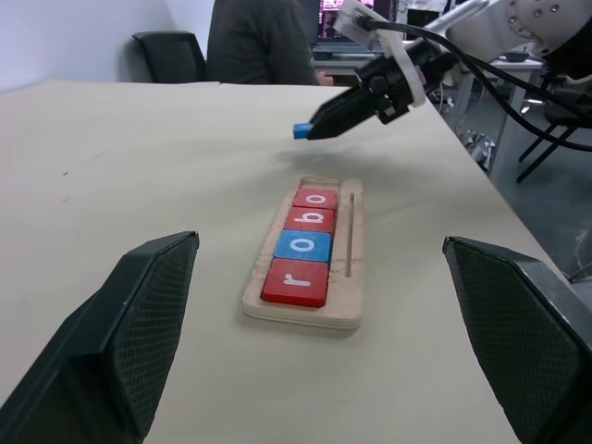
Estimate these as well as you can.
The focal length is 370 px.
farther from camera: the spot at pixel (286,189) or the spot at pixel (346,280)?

the spot at pixel (286,189)

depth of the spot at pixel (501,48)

11.6 inches

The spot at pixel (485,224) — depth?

10.2 inches

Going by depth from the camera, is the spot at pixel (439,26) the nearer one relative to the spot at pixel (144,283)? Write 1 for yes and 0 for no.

0

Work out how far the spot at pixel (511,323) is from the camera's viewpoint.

2.8 inches

